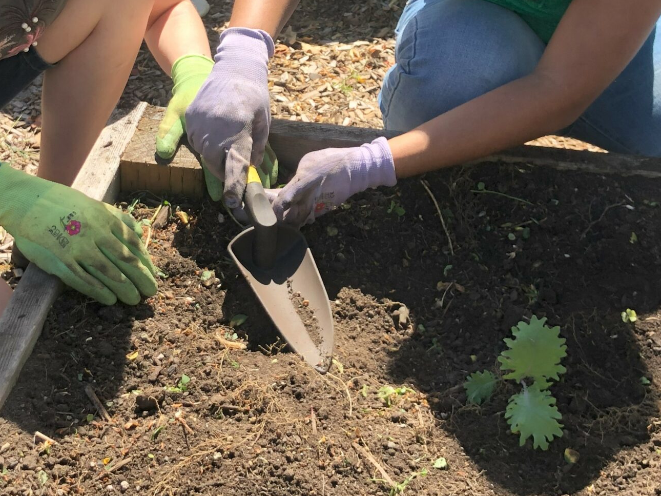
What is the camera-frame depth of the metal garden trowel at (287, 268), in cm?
179.7
